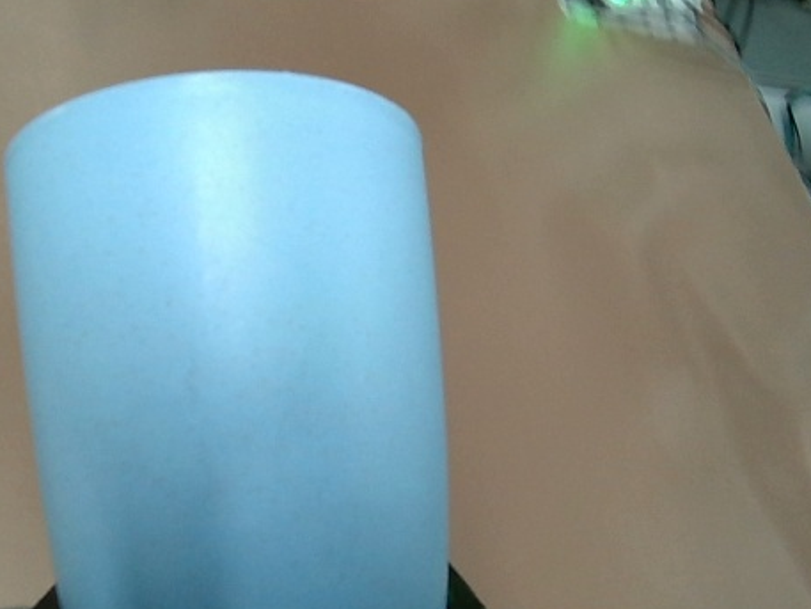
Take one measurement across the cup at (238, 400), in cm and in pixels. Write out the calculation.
Physical size ≈ 6.4 cm
Edges: (31, 418), (441, 383)
Apparent size = sqrt((441 - 31)^2 + (418 - 383)^2) = 411 px
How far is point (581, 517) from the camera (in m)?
0.528
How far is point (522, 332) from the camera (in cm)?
59.9
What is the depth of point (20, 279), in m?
0.104
